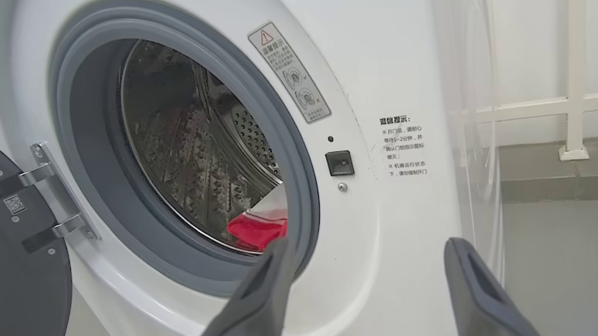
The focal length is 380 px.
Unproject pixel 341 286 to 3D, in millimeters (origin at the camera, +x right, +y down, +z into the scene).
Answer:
(42, 117, 366)

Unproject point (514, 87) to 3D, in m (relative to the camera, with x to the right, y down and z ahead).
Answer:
(0.550, -0.208, 0.909)

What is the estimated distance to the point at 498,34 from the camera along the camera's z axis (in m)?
0.876

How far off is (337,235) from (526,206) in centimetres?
78.9

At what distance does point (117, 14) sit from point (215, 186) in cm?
39.8

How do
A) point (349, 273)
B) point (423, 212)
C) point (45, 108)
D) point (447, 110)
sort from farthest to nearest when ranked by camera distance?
point (45, 108), point (349, 273), point (423, 212), point (447, 110)

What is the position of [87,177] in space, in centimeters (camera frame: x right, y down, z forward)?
(-24.7, 1.2, 48.5)

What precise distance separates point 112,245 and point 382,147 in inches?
16.53

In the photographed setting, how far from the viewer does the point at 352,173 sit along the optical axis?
307 mm

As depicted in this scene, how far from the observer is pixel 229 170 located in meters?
0.760

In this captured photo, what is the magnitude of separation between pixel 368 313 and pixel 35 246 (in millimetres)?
408

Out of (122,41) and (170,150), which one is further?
(170,150)

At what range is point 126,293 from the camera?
54.8 cm

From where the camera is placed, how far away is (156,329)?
547 millimetres

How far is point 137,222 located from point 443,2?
17.73 inches

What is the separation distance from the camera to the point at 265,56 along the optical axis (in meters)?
0.302

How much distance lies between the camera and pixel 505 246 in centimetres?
79.6

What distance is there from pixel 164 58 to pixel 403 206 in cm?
52.5

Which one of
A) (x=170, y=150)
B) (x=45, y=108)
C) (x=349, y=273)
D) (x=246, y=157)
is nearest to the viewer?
(x=349, y=273)

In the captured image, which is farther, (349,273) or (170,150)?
(170,150)

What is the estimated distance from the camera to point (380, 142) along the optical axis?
26.6 cm

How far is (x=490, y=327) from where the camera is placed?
2.56 inches

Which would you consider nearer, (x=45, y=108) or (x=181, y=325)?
(x=45, y=108)
